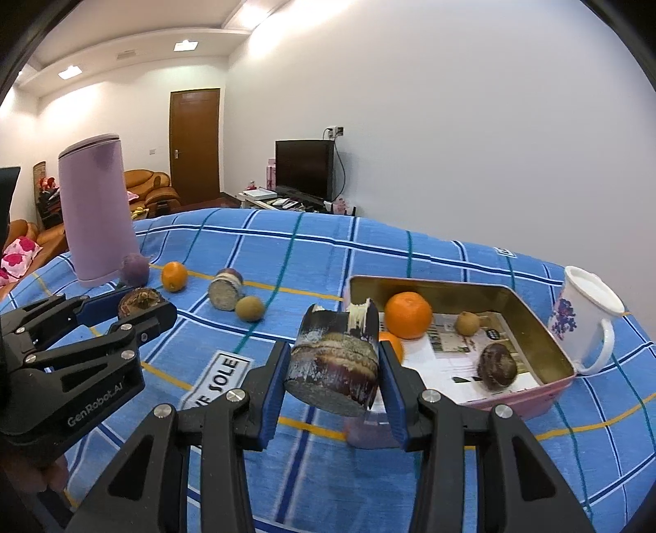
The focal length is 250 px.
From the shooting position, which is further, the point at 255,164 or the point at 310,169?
the point at 255,164

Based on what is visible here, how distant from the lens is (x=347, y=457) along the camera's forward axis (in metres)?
0.14

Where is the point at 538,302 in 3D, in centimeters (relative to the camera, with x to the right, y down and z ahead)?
(29.0, 2.8, 26.2)

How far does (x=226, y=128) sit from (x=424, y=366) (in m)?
4.53

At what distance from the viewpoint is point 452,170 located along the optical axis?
1093 mm

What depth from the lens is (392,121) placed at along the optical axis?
1.25 meters

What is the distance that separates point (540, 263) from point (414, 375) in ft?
1.20

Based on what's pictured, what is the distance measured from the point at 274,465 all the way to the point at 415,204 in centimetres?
143.6

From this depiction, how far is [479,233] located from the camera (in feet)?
3.56

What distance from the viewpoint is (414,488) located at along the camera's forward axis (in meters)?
0.11

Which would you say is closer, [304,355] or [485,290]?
[304,355]

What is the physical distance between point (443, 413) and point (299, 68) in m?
2.59

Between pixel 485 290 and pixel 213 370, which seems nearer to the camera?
pixel 213 370

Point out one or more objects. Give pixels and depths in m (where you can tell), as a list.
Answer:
- pink tin box [545,390]
- cut dark sugarcane chunk [334,361]: 0.091 m
- white label [217,379]: 0.179 m
- small brown fruit [468,323]: 0.233 m
- dark round fruit [496,366]: 0.167 m
- white flowered mug [582,318]

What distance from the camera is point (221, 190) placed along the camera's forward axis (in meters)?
4.05

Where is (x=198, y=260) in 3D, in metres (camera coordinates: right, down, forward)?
(-0.191, -0.032, 0.328)

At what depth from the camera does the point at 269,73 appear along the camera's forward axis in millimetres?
2052

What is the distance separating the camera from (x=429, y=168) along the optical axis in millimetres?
1194
